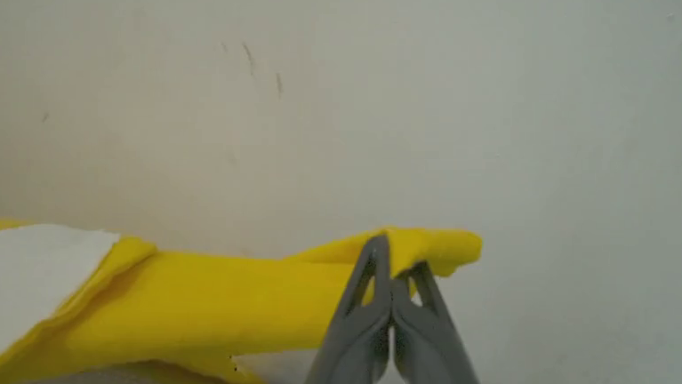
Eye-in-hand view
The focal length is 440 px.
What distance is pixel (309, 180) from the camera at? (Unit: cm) 31.7 cm
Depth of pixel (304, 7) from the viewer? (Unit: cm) 24.6 cm
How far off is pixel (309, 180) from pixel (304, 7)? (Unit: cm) 11.8 cm
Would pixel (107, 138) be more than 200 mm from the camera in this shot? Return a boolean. true
